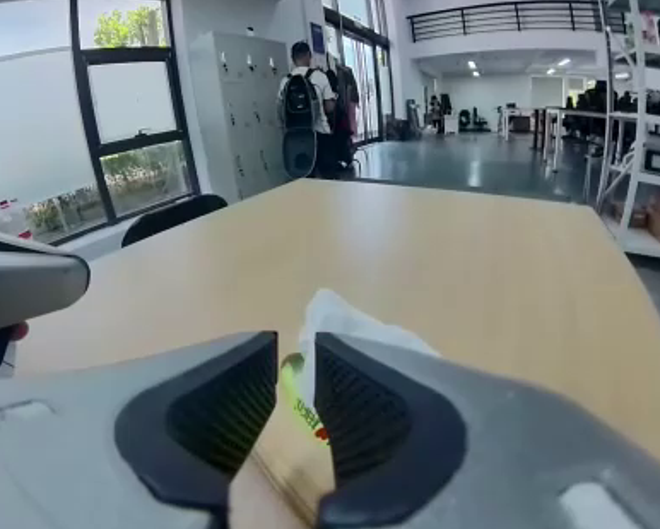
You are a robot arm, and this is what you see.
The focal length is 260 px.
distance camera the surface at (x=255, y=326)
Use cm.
33.4 cm
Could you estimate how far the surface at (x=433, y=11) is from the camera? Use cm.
326.1 cm
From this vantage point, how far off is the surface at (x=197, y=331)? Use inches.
12.7 in
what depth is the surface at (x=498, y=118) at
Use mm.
4099 mm
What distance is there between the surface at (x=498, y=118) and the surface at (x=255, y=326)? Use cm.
577.4 cm
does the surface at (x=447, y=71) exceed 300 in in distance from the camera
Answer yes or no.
no
